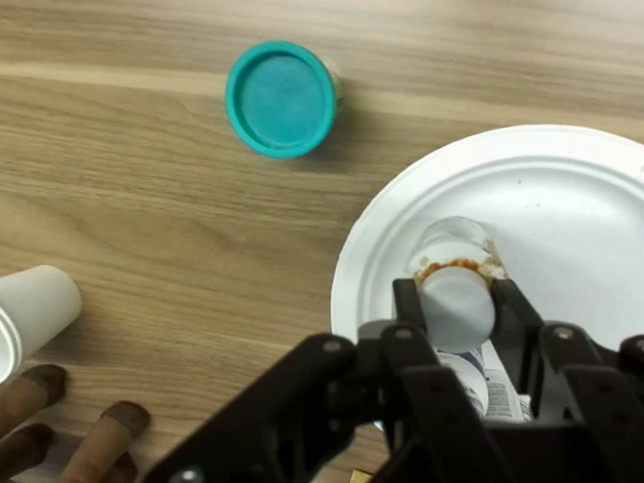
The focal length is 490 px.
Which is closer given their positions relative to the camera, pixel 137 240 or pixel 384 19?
pixel 384 19

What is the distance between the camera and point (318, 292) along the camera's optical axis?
30.7 centimetres

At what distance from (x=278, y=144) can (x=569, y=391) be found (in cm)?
17.3

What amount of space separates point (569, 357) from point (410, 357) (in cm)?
3.7

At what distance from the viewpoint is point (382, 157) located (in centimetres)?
27.3

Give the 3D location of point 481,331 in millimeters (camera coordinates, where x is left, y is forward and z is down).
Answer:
(-53, 157, 29)

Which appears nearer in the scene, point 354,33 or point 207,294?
point 354,33

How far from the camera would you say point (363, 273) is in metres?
0.28

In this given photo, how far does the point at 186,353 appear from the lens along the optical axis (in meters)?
0.35

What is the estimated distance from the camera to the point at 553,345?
0.12 meters

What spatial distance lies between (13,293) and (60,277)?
0.04 meters

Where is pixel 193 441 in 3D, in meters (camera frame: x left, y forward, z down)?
(0.023, 0.091, 0.036)

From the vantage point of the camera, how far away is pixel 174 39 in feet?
0.93

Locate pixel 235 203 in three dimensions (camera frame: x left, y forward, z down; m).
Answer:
(0.052, 0.305, -0.023)

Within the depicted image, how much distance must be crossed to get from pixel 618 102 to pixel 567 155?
0.04m

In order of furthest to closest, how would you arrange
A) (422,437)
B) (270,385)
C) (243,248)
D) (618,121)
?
1. (243,248)
2. (618,121)
3. (270,385)
4. (422,437)

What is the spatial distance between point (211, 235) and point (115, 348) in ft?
0.40

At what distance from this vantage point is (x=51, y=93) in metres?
0.32

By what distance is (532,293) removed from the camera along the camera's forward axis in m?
0.27

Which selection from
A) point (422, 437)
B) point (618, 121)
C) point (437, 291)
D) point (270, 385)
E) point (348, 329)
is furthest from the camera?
point (348, 329)

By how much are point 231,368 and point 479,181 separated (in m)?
0.21

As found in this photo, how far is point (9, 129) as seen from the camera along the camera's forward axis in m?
0.33

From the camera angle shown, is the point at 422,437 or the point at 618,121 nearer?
the point at 422,437
